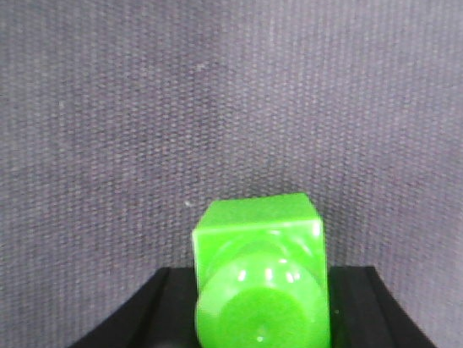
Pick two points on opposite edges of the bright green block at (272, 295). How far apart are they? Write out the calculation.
Actual span ~ 2.7 cm
Opposite edges: (199, 300), (327, 293)
Apparent span = sqrt((327 - 199)**2 + (300 - 293)**2) = 128 px
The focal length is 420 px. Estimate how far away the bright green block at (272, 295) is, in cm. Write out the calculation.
Depth = focal length * actual span / apparent span = 420 * 2.7 / 128 = 8.9 cm
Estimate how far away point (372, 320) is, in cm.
8.2
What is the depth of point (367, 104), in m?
0.131
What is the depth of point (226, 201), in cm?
12.1
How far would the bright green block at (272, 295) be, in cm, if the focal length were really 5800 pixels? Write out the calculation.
Depth = focal length * actual span / apparent span = 5800 * 2.7 / 128 = 122.3 cm
